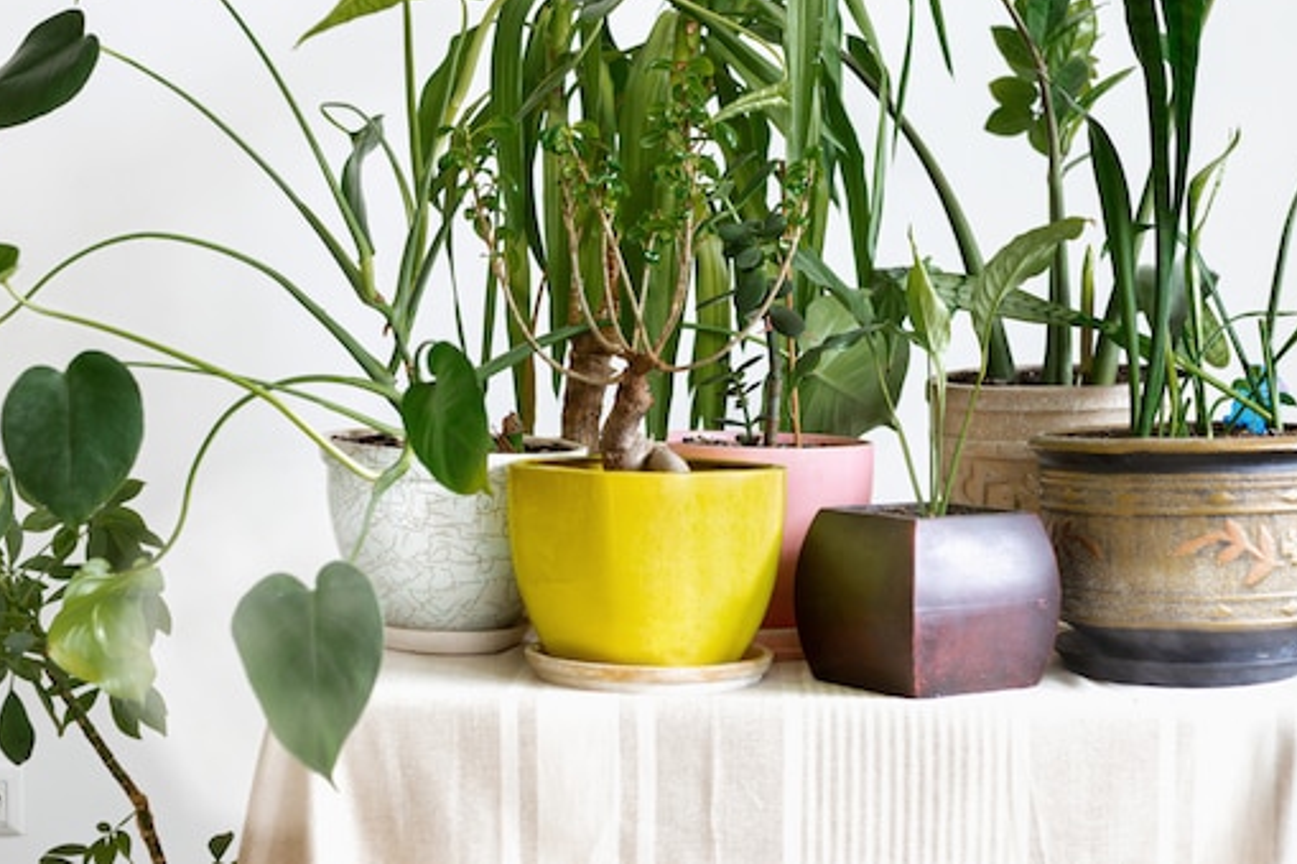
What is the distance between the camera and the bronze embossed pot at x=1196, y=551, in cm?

About 213.1cm.

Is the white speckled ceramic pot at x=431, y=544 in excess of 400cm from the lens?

no

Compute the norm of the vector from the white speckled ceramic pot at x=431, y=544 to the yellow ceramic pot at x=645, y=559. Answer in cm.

Roughly 21.8cm.

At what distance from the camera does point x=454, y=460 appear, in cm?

That's 203.3cm.

